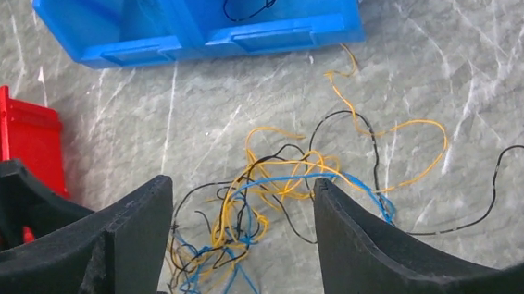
Can you tell how far the red bin seen at <10, 122> is from the camera in millimetres? Leave out the unit. Answer: 429
Can you tell how far the blue bin seen at <264, 31> is from the camera in millimetres? Leave out the unit. Answer: 352
Which way is the blue bin seen at <264, 31> from the gripper, left or right? Answer: right
Quick one: lateral offset from the jaws to the red bin seen at <10, 122> in millimetres? Answer: left 259
